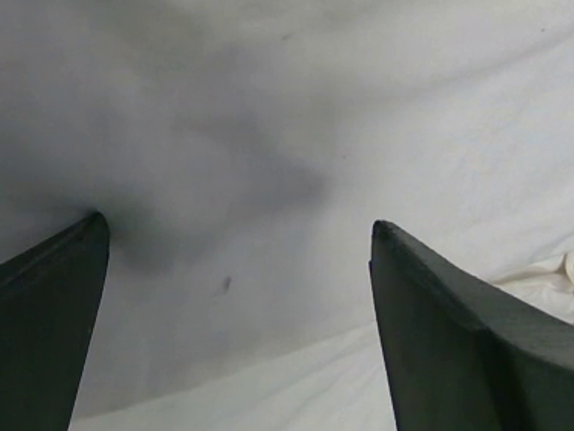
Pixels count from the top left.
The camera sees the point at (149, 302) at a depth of 17.1 cm.
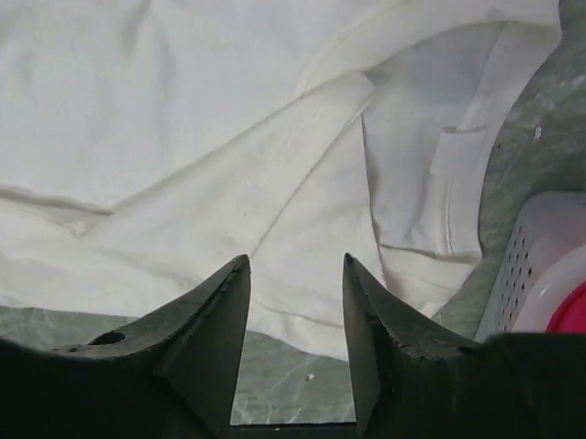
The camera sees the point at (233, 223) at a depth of 27.6 cm.
